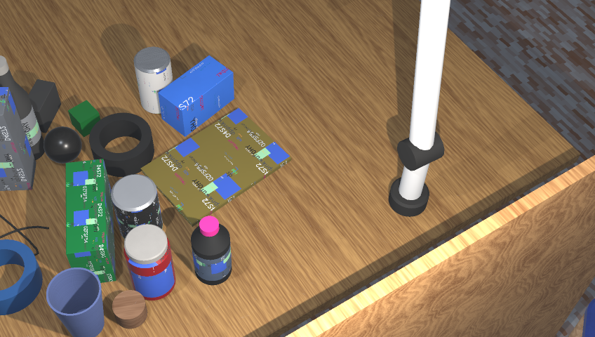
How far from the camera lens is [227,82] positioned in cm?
155.3

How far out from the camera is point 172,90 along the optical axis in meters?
1.514

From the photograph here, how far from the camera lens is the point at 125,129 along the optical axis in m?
1.527

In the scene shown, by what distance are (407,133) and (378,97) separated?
0.336 ft

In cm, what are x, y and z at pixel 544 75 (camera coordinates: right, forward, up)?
(78.4, 260.6, 29.5)

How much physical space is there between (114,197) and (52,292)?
0.181 m

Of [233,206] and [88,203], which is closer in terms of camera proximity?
[88,203]

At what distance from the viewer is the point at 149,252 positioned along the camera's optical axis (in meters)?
1.247

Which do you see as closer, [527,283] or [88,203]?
[88,203]

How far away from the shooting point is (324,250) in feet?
4.634

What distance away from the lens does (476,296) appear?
50.81 inches

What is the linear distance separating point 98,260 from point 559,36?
192.7cm

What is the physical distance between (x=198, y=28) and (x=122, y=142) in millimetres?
329

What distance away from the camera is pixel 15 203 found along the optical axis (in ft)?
4.748

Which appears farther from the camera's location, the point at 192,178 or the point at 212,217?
the point at 192,178

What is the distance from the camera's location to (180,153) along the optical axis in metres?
1.514

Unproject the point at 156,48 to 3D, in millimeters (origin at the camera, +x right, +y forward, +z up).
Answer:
(-259, 1514, 222)
